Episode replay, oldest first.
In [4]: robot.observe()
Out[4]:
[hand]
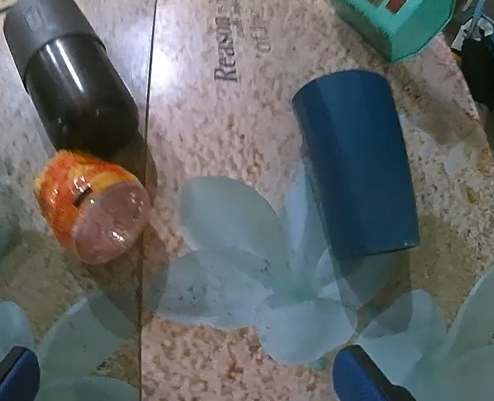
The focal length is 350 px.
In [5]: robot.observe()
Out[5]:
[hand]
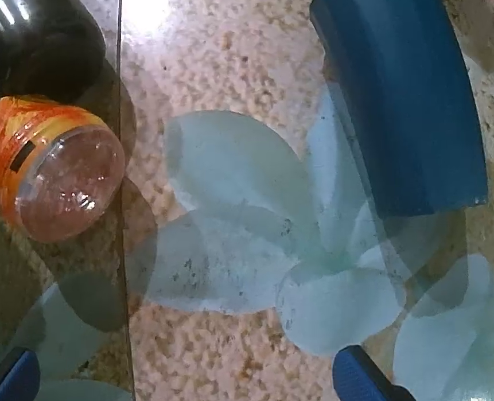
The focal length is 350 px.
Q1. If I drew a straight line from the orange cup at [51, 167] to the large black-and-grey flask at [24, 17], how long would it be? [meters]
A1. 0.089m

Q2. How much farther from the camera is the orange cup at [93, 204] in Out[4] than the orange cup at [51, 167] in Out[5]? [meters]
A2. 0.059m

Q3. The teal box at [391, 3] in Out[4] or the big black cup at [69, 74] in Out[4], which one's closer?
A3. the big black cup

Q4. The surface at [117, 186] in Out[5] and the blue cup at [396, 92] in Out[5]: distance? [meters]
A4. 0.143m

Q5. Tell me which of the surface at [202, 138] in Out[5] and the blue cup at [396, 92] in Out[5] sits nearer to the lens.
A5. the blue cup at [396, 92] in Out[5]

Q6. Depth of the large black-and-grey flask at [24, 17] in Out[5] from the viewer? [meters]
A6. 0.136m

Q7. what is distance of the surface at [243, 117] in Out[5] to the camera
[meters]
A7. 0.196m

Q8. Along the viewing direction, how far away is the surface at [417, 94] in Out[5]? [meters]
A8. 0.138m

